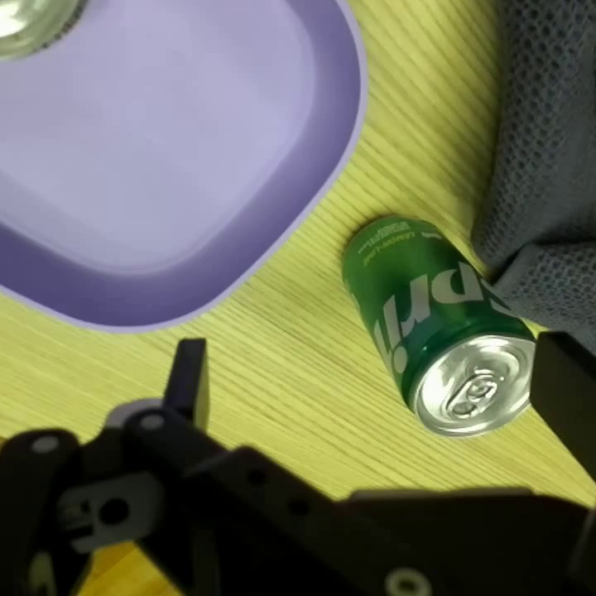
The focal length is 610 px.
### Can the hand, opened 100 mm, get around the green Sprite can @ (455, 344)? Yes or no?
Yes

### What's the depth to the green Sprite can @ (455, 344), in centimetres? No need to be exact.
24

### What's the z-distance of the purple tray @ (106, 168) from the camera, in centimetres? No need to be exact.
28

